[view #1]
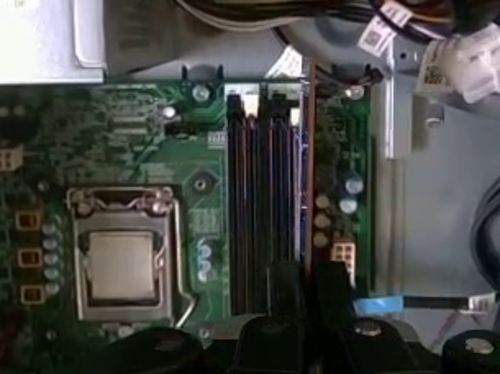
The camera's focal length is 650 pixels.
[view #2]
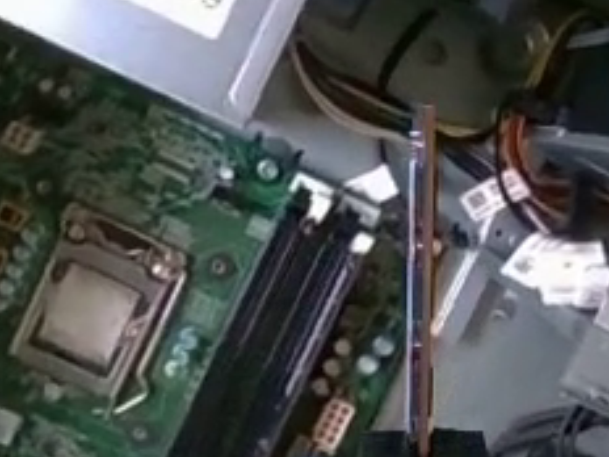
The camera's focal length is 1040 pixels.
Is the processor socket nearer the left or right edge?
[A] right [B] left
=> [B] left
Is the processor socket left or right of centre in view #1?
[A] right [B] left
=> [B] left
